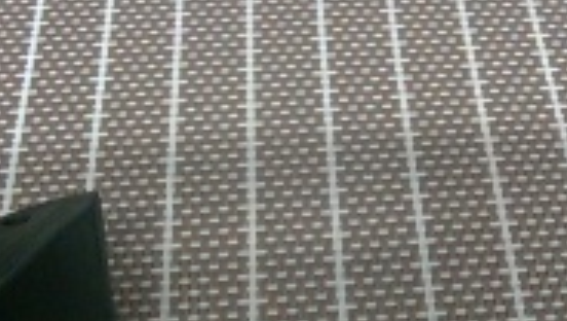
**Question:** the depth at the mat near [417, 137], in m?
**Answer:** That's 0.108 m.

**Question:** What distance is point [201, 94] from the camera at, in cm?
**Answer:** Depth: 11.7 cm.

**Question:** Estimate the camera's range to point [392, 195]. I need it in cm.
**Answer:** I'd say 10.3 cm.

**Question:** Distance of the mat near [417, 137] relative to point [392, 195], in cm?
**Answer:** About 1.1 cm, straight-line.

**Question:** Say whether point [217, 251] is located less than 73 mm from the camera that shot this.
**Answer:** No.

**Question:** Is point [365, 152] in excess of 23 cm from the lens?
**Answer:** No.

